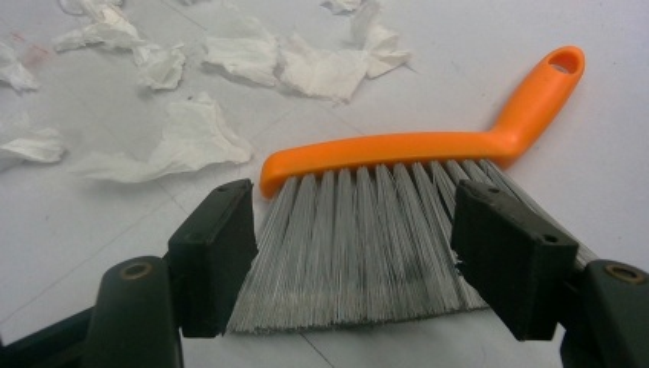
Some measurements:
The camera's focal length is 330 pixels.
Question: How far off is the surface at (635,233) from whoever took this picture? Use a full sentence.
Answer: The camera is separated from the surface at (635,233) by 14.9 cm.

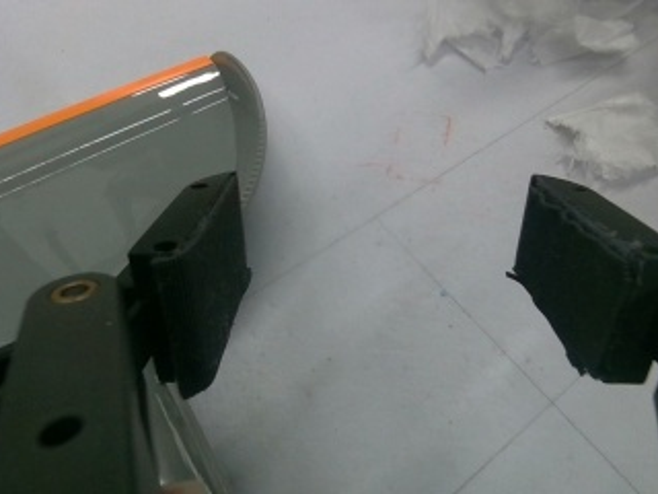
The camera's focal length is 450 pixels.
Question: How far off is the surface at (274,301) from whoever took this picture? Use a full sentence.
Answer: The camera is separated from the surface at (274,301) by 16.8 cm.

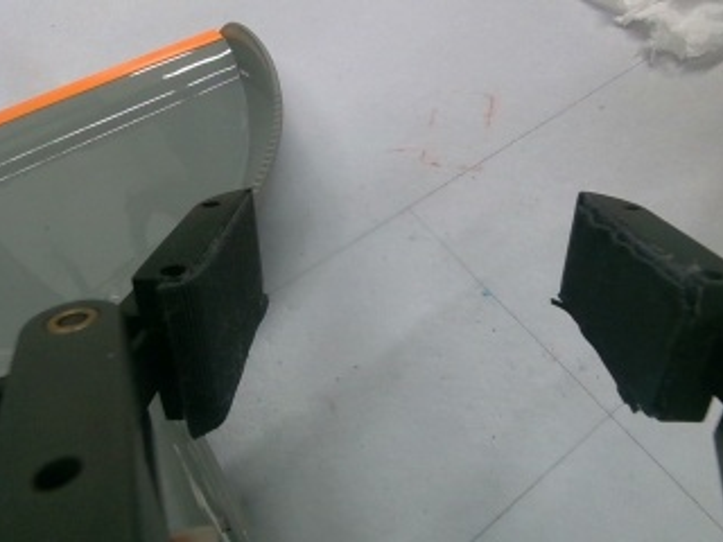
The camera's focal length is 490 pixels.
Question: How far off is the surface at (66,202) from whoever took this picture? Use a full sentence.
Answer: The camera is separated from the surface at (66,202) by 18.9 cm.

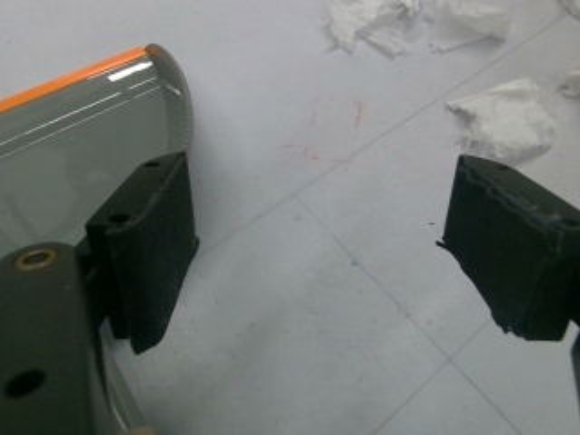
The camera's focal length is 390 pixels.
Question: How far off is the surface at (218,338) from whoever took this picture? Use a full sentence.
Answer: The camera is separated from the surface at (218,338) by 14.9 cm.

